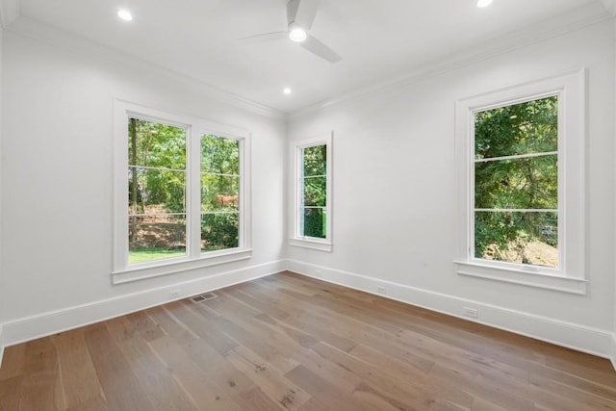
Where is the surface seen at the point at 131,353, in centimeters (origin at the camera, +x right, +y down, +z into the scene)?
(-153, 128, 221)

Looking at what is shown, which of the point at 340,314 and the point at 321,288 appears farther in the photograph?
the point at 321,288

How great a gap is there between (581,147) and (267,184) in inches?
155

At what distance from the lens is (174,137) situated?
11.6 ft

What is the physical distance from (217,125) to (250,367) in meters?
3.23

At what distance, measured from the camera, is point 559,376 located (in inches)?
76.0

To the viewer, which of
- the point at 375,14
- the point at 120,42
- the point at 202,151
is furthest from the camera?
the point at 202,151

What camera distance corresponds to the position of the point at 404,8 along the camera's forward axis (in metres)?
2.25

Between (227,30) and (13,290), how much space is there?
3.17 m

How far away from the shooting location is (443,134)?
10.0 feet

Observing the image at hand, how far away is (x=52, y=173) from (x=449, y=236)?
4.29 m

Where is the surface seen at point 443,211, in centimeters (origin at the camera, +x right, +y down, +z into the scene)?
(162, 7, 305)

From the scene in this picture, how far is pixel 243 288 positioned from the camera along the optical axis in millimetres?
3883

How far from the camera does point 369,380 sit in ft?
6.18

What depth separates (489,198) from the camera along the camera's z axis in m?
2.84

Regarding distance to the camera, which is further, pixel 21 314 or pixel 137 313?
pixel 137 313

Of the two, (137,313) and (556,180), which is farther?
(137,313)

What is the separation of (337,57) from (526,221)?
8.39 ft

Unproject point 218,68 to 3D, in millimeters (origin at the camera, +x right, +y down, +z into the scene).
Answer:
(-1138, -1747, 3262)

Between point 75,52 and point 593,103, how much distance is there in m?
5.00

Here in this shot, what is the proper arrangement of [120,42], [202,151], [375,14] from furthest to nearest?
1. [202,151]
2. [120,42]
3. [375,14]

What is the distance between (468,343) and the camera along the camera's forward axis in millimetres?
2381

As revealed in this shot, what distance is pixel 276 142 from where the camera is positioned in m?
4.76
